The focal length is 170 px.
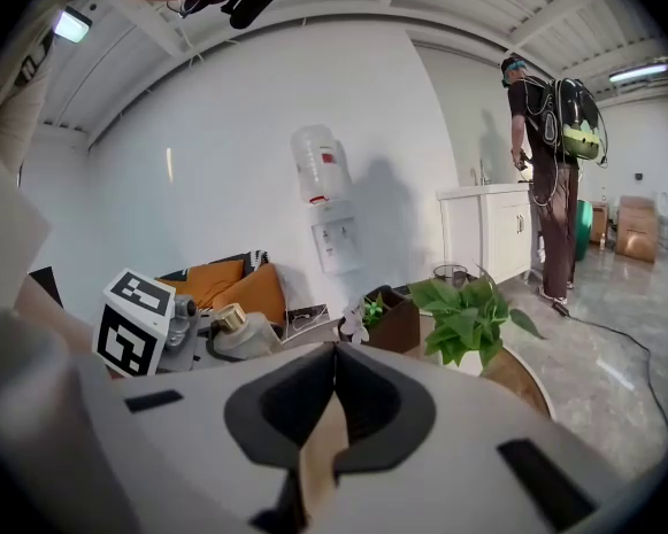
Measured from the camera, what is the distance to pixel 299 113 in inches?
41.17

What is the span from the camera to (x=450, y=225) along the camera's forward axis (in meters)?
1.237

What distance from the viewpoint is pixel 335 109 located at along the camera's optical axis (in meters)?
1.046

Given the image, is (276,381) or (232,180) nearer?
(276,381)

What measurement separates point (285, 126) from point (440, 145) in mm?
1271

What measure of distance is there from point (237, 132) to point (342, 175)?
3.154ft

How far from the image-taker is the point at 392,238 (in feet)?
4.381

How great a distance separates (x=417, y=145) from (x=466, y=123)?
33.26 inches

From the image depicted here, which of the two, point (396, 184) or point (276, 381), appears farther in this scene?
point (396, 184)

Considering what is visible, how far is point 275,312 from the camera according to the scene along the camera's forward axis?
1245mm

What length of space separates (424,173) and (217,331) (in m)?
1.571

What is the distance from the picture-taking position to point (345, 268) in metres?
1.030

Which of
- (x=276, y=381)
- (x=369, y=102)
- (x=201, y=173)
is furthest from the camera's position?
(x=201, y=173)

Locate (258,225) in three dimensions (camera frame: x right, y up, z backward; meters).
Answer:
(-0.594, 0.321, -1.274)

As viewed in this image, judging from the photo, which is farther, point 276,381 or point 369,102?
point 369,102

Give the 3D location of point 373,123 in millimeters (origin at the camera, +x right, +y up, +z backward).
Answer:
(302, 1103, -1081)

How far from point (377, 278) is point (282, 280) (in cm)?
79.2

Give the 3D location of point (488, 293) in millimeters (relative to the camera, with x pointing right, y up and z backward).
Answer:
(235, -43, -215)

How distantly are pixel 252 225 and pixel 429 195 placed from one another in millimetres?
1445

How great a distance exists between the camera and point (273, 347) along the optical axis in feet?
0.625

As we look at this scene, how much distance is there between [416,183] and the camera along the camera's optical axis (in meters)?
1.217

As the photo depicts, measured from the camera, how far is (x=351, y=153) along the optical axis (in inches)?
45.18

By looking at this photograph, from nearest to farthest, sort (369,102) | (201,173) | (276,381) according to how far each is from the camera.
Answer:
(276,381) < (369,102) < (201,173)
